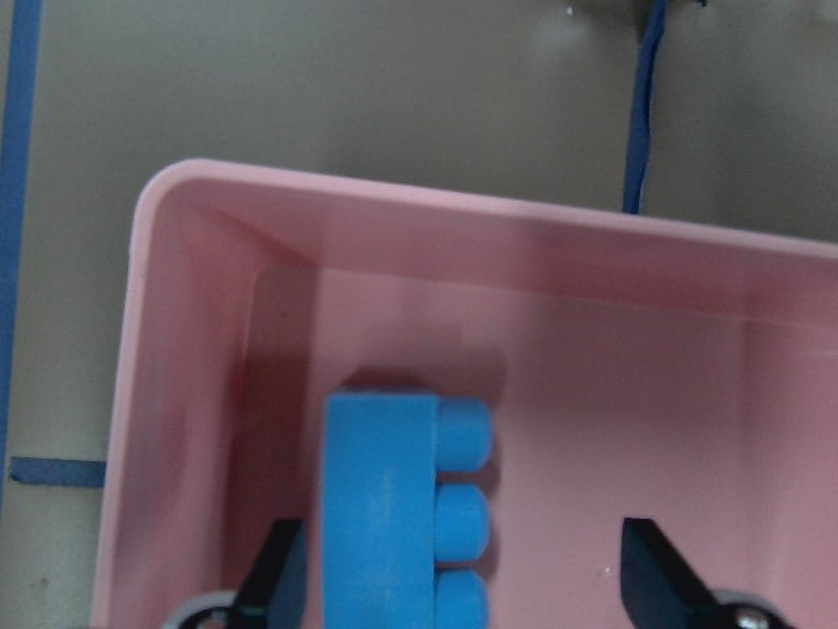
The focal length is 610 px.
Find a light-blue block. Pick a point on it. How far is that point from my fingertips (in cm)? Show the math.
Where the fingertips would meet: at (469, 534), depth: about 16.0 cm
Light-blue block: at (394, 523), depth: about 20.8 cm
Forward = object depth - fingertip depth = 20.8 - 16.0 = 4.8 cm
Right of the fingertips: about -2.2 cm
Down from the fingertips: about 1.3 cm
Total distance = sqrt(forward^2 + right^2 + down^2) = sqrt(4.8^2 + (-2.2)^2 + 1.3^2) = 5.4 cm
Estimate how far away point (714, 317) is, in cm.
25.8
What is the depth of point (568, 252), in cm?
17.8
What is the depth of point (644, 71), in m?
0.260
